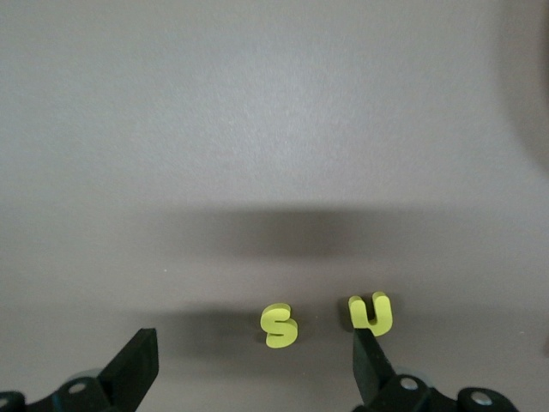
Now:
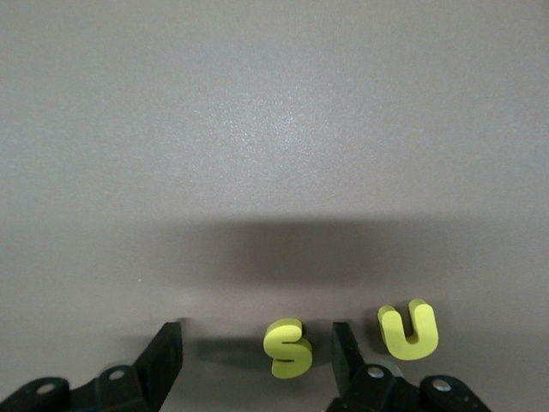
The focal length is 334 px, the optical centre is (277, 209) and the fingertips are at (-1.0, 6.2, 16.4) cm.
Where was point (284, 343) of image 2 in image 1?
[276, 321]
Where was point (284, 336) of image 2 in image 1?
[277, 316]
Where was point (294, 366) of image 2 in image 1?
[283, 339]
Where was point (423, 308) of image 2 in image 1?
[382, 299]
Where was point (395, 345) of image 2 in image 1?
[360, 326]
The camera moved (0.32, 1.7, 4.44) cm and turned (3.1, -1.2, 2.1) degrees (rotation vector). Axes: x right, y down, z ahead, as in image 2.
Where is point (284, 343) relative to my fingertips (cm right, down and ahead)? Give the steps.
Same point in image 1: (276, 321)
Lens distortion: small
Without the rotation = (276, 321) rotated by (-3.1, 1.2, -2.1) degrees = (288, 341)
Parallax in x = 288 - 284 = 4 px, too small to triangulate
Depth ≈ 15.0 cm
Right of the camera = (x - centre x) · depth / focal length = (284 - 277) · 15.0 / 334 = 0.3 cm
Down from the camera = (y - centre y) · depth / focal length = (343 - 209) · 15.0 / 334 = 6.0 cm
From the fingertips = (right, down, depth) - fingertips = (0.3, 6.0, 15.0) - (-1.0, 6.2, 16.4) = (1.3, -0.2, -1.4) cm
Between the fingers? yes
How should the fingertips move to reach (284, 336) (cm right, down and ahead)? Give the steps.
Same point in image 1: (277, 316)
Lens distortion: small
Without the rotation = (277, 316) rotated by (-3.1, 1.2, -2.1) degrees = (288, 336)
Parallax in x = 288 - 284 = 4 px, too small to triangulate
Depth ≈ 15.0 cm
Right of the camera = (x - centre x) · depth / focal length = (284 - 277) · 15.0 / 334 = 0.3 cm
Down from the camera = (y - centre y) · depth / focal length = (336 - 209) · 15.0 / 334 = 5.7 cm
From the fingertips = (right, down, depth) - fingertips = (0.3, 5.7, 15.0) - (-1.0, 6.2, 16.4) = (1.3, -0.5, -1.4) cm
Between the fingers? yes
